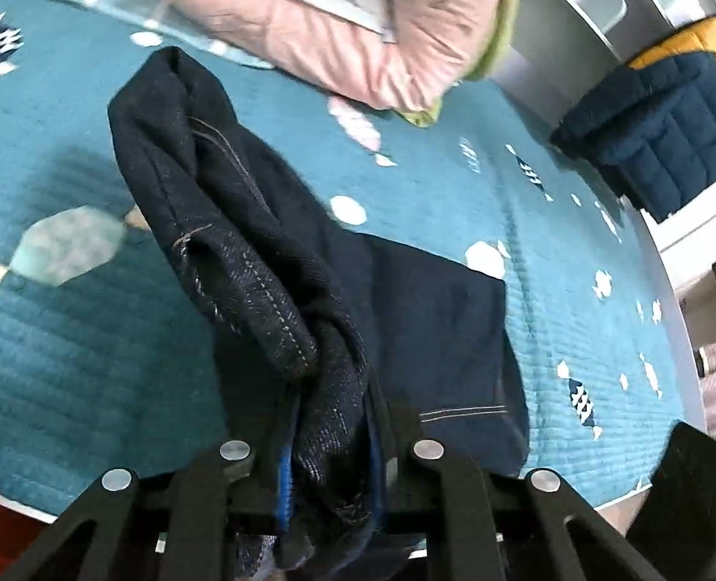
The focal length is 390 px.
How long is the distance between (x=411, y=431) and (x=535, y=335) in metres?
0.52

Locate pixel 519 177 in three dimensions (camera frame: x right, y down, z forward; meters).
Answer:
(0.369, -0.252, 0.789)

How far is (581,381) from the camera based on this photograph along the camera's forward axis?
22.43 inches

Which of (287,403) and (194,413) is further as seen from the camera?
(194,413)

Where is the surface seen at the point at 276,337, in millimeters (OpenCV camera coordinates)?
(-22, 13, 103)

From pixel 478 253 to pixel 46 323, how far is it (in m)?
0.53

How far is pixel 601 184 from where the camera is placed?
1.25m

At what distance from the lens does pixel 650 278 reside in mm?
1155

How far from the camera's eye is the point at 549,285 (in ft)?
2.09

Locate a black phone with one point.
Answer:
(702, 496)

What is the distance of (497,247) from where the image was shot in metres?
0.59

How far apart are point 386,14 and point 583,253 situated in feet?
2.29

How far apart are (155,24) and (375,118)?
36.7 cm

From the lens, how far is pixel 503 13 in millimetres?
516

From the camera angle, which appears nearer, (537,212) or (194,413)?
(194,413)

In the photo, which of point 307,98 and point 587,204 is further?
point 587,204

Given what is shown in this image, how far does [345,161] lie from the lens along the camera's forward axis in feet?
1.55

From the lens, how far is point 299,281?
0.12 meters
